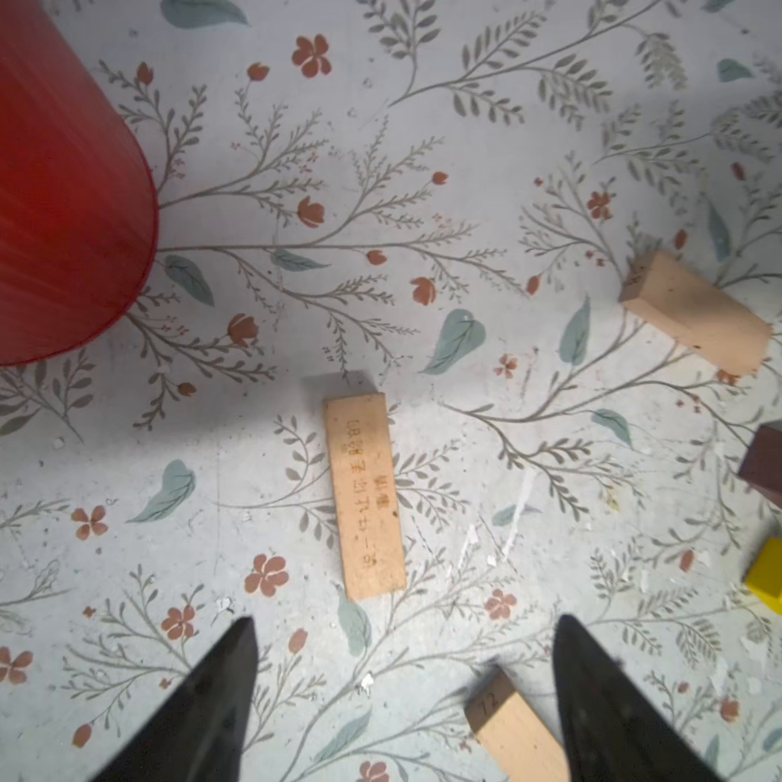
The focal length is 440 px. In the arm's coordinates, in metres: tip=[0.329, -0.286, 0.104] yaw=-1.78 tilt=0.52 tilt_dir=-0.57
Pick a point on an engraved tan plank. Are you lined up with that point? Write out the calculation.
Engraved tan plank: at (365, 497)
Where the gripper would land: (358, 532)
Offset right in the image ~ 0.002 m
Offset up in the image ~ 0.013 m
Image right, in the arm's axes = (cos(yaw), sin(yaw)) = (cos(-1.78), sin(-1.78)) = (-0.208, -0.978)
Image up, in the arm's axes = (-sin(yaw), cos(yaw)) = (0.978, -0.208)
Move = offset right * image right + offset up * image up = 0.002 * (-0.208, -0.978) + 0.013 * (0.978, -0.208) = (0.012, -0.005) m
Goal = tip + move = (0.329, -0.286) + (0.012, -0.005) = (0.341, -0.291) m
Distance to move = sqrt(0.012**2 + (-0.005)**2) = 0.013 m
Lined up (within 0.02 m)? 0.013 < 0.02, so yes
